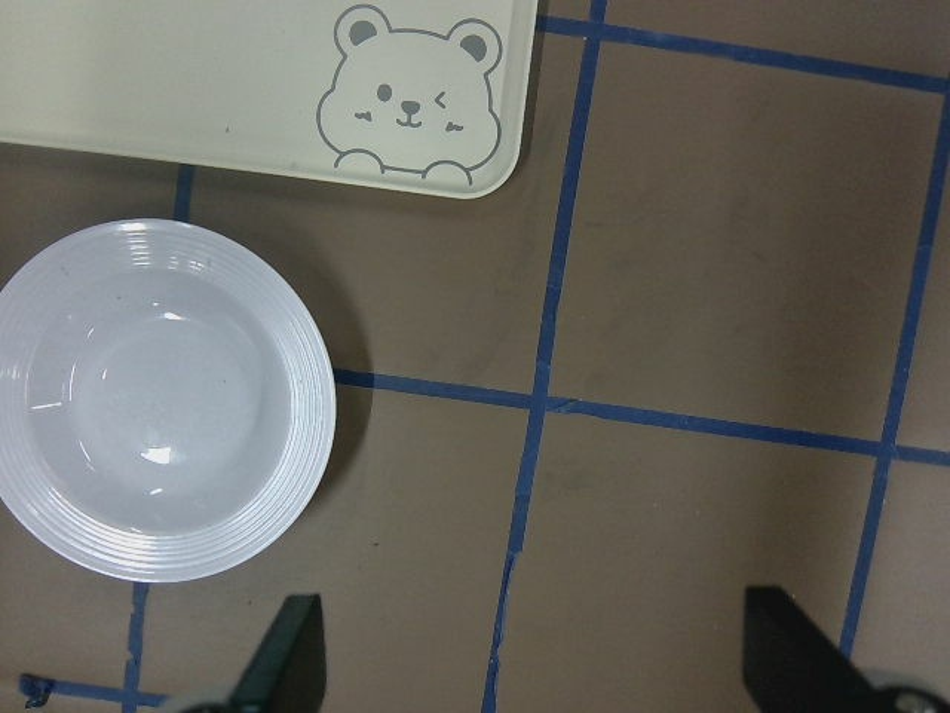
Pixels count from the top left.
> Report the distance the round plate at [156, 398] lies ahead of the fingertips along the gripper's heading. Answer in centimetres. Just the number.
28.7
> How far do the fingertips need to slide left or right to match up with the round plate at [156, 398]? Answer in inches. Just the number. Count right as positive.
-8.7
